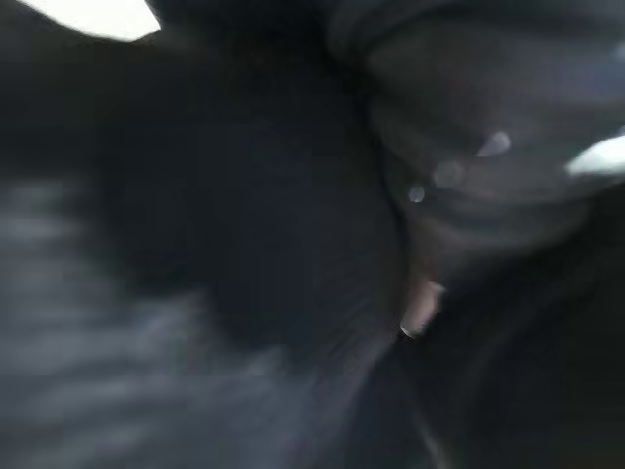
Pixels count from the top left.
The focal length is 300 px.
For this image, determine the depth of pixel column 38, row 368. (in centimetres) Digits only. 3.2
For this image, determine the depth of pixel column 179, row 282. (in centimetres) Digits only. 4.5
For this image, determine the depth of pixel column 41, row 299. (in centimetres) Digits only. 3.4
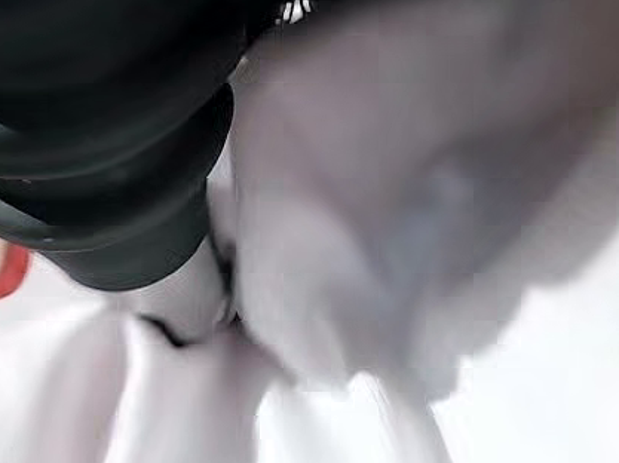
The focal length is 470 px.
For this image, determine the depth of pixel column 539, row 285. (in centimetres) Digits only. 8.6
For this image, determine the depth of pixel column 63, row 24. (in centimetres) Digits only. 4.7
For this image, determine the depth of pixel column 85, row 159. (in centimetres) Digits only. 5.7
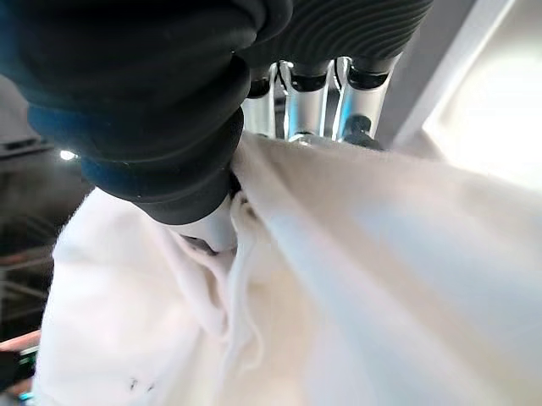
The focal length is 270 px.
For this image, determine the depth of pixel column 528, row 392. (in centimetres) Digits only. 7.0
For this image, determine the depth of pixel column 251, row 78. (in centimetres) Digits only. 10.8
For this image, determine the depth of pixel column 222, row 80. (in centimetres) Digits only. 6.5
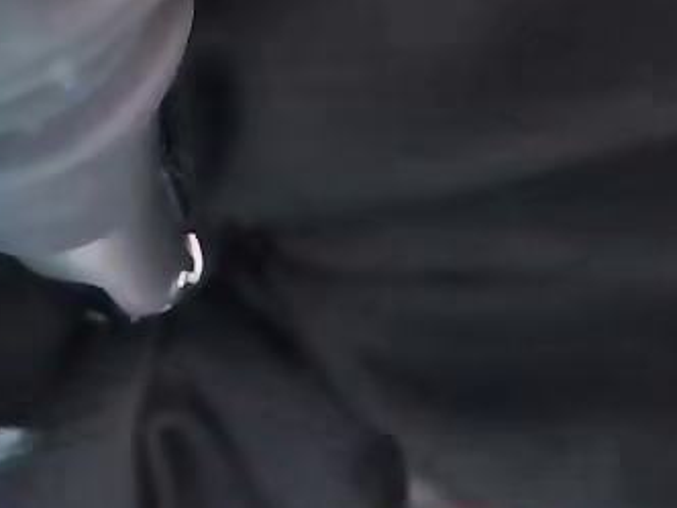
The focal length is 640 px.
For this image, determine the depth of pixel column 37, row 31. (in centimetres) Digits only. 4.1
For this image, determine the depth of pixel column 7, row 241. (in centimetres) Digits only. 6.1
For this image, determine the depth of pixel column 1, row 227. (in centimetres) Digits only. 5.7
